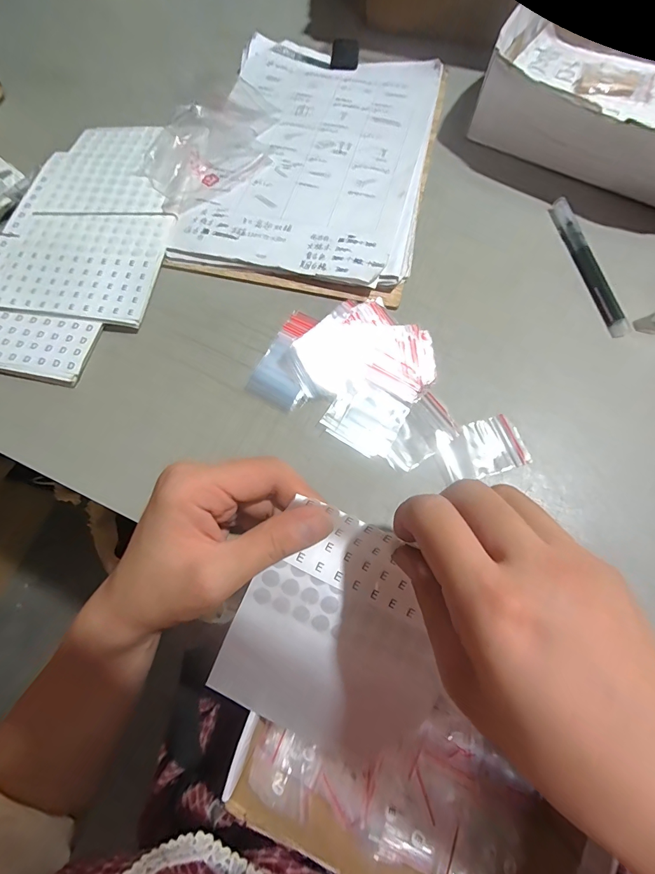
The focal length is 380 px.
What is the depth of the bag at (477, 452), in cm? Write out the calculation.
Opposite edges: (443, 464), (523, 442)
Actual size parallel to the image plane: about 5.8 cm
Size in the image = sqrt((523 - 443)^2 + (464 - 442)^2) = 83 px
Depth = focal length * actual size / size in the image = 380 * 5.8 / 83 = 26.6 cm
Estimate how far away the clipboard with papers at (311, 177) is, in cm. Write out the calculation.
Opposite edges: (318, 49), (276, 286)
Actual size parallel to the image plane: about 22.8 cm
Size in the image = sqrt((318 - 276)^2 + (286 - 49)^2) = 241 px
Depth = focal length * actual size / size in the image = 380 * 22.8 / 241 = 36.0 cm
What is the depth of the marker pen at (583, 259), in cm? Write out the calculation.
Opposite edges: (555, 202), (623, 336)
Actual size parallel to the image plane: about 12.7 cm
Size in the image = sqrt((623 - 555)^2 + (336 - 202)^2) = 150 px
Depth = focal length * actual size / size in the image = 380 * 12.7 / 150 = 32.2 cm
